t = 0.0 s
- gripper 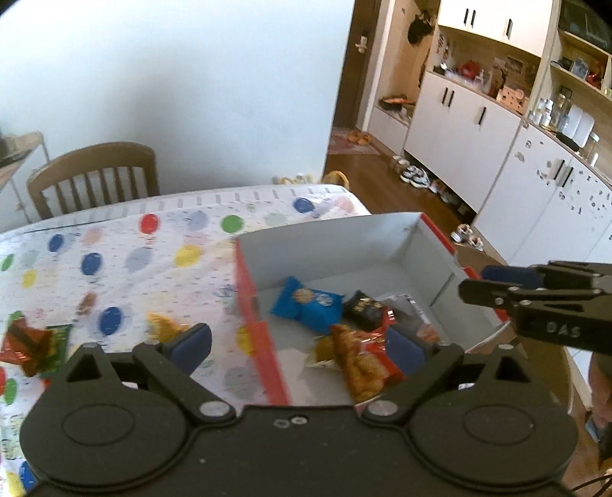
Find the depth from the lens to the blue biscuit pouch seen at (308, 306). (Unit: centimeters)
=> 33.6
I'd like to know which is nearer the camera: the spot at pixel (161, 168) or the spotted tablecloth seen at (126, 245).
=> spotted tablecloth seen at (126, 245)
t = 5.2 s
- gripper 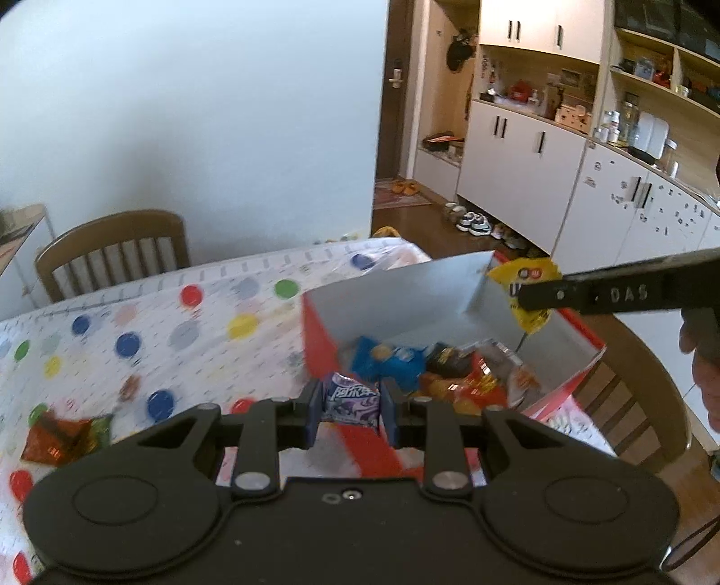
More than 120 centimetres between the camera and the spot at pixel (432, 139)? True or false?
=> true
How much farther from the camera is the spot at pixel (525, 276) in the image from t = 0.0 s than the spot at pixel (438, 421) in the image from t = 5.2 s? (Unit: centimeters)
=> 7.5
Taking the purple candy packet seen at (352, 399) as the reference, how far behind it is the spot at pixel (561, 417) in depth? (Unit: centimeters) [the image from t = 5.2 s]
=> 20.5
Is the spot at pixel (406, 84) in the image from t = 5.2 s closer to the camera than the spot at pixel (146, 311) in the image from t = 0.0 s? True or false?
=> false
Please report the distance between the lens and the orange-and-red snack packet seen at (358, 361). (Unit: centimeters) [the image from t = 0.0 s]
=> 27.3
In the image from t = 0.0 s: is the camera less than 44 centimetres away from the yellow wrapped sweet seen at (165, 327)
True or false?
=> true
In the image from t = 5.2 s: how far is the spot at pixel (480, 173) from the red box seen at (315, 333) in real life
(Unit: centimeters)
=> 225.3
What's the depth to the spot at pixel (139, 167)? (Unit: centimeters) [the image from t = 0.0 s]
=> 68.0
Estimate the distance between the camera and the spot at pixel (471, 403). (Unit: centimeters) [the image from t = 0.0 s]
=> 5.3
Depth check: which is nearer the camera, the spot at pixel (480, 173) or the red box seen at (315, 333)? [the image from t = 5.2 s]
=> red box seen at (315, 333)
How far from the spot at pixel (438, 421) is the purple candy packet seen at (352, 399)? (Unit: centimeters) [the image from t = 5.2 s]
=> 4.9
